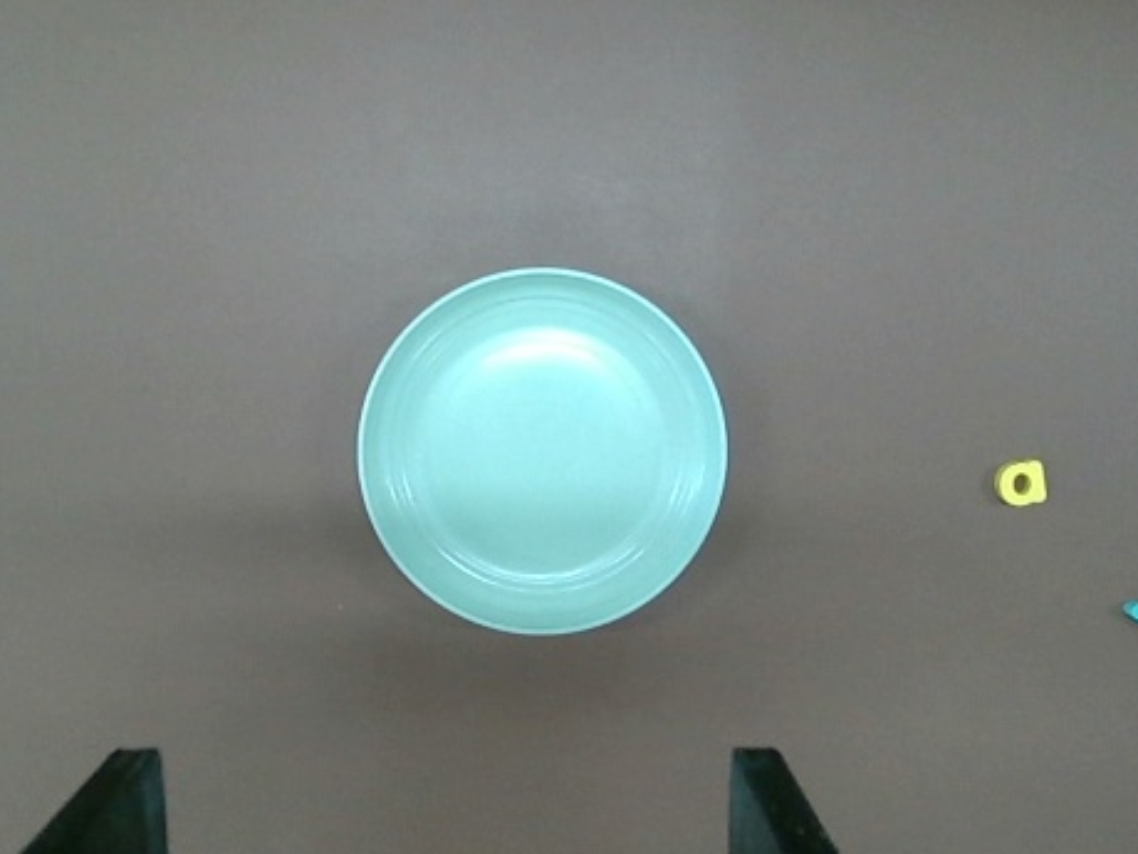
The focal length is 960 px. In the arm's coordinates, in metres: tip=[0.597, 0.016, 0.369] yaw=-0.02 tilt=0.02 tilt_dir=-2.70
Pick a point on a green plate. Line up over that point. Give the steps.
Green plate: at (543, 434)
Spot straight below the gripper: (506, 453)
Error right in the picture ≈ 0.021 m
Error up in the picture ≈ 0.010 m
Picture right, in the arm's axes = (cos(yaw), sin(yaw)) = (cos(-0.02), sin(-0.02)) = (1.000, -0.020)
Picture up, in the arm's axes = (-sin(yaw), cos(yaw)) = (0.020, 1.000)
Move = error right * picture right + error up * picture up = 0.021 * (1.000, -0.020) + 0.010 * (0.020, 1.000) = (0.021, 0.010) m
Goal = tip + move = (0.597, 0.016) + (0.021, 0.010) = (0.618, 0.026) m
Distance to move = sqrt(0.021^2 + 0.010^2) = 0.023 m
Lined up already (within 0.02 m)? 0.023 >= 0.02, so no
